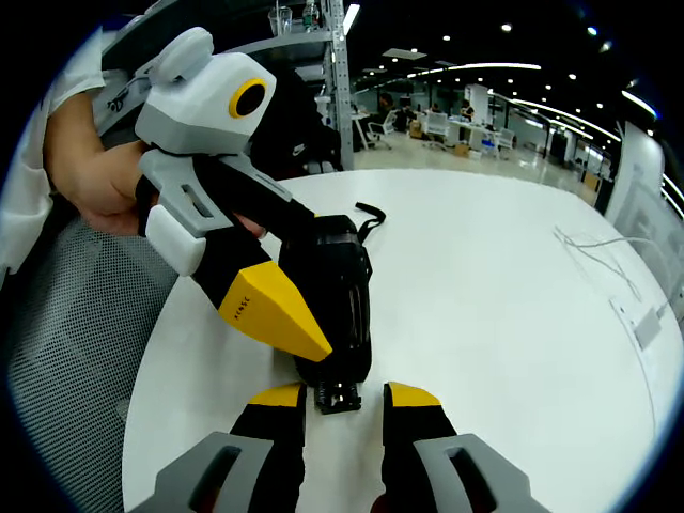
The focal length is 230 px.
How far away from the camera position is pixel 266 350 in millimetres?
163

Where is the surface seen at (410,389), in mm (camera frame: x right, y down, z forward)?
(31, 55, 93)

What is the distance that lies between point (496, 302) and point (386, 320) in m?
0.106

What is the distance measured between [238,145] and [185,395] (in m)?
0.188

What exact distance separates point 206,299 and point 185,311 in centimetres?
2.9

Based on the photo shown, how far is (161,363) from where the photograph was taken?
0.478ft

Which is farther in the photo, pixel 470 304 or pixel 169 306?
pixel 169 306

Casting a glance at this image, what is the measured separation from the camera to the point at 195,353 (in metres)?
0.158

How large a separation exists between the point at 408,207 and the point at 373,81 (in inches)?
214.68

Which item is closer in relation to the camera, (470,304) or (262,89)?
(262,89)

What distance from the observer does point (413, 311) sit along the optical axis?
18.0cm

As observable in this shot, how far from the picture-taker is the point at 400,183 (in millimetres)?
403

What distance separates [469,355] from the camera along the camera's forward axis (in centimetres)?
14.1

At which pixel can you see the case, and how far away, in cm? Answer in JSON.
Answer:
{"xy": [337, 290], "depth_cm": 11.4}

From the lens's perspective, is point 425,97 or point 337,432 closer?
point 337,432

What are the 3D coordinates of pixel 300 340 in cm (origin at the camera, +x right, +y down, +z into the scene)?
(-1.9, 2.9, 9.3)

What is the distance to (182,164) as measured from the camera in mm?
86

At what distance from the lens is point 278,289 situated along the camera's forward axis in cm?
9.0
